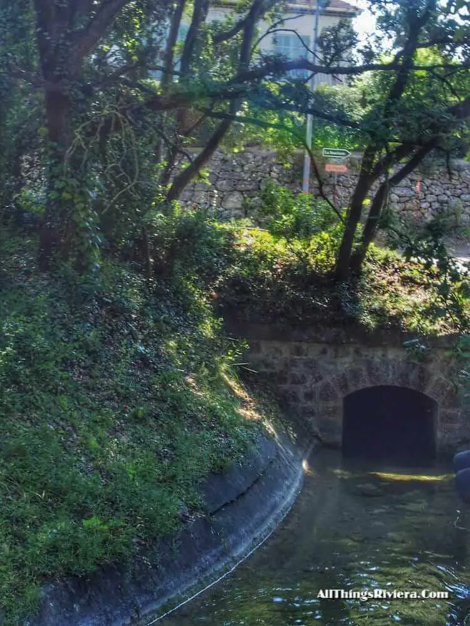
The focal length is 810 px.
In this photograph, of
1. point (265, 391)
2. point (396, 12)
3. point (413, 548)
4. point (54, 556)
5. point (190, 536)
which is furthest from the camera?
point (265, 391)

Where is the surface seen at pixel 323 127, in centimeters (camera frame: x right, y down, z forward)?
(110, -233, 1015)

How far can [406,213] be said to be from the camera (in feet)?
72.6

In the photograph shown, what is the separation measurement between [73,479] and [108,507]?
0.35 m

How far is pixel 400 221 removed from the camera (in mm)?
10773

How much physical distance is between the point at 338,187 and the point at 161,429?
15.3m

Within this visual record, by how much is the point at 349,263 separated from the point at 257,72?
17.3ft

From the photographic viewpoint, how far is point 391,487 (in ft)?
36.6

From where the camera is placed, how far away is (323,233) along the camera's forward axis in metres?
14.5

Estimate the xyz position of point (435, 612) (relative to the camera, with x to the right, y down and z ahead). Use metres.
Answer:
(1.58, 2.37, 6.40)

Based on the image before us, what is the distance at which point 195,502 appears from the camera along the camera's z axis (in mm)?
7320

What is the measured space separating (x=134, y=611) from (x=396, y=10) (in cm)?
786

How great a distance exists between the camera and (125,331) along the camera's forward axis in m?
9.75

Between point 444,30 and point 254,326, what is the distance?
571 centimetres

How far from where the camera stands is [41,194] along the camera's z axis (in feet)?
35.5

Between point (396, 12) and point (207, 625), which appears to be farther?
point (396, 12)

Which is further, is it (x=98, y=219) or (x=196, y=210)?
(x=196, y=210)

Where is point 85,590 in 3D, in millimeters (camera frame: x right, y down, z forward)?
(-1007, 1873, 5461)

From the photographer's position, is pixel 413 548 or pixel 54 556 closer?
pixel 54 556

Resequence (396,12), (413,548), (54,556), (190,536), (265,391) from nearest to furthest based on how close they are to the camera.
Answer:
1. (54,556)
2. (190,536)
3. (413,548)
4. (396,12)
5. (265,391)

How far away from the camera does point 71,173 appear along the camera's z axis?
909 centimetres

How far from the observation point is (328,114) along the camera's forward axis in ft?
31.3

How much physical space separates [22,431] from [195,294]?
617 centimetres
